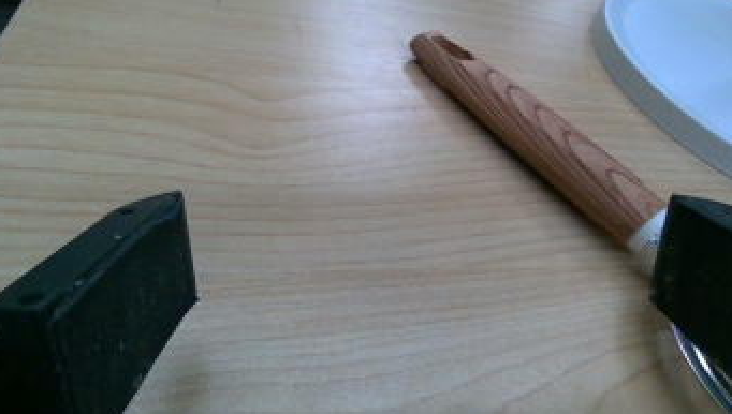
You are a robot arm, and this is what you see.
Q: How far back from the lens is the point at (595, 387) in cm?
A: 12.3 centimeters
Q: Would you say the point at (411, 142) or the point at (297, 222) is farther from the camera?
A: The point at (411, 142)
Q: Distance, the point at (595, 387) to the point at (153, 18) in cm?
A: 20.3 centimeters
